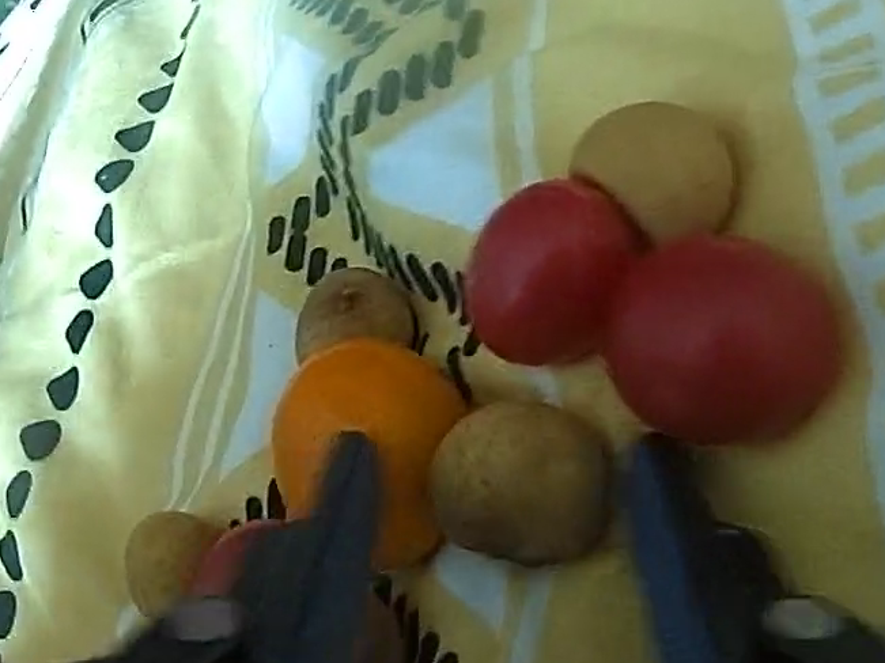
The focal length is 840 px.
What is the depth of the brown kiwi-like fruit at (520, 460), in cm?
11.5
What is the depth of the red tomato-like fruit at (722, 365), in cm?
10.5
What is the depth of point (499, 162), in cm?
14.8
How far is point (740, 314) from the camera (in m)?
0.10
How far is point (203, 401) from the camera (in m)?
0.18
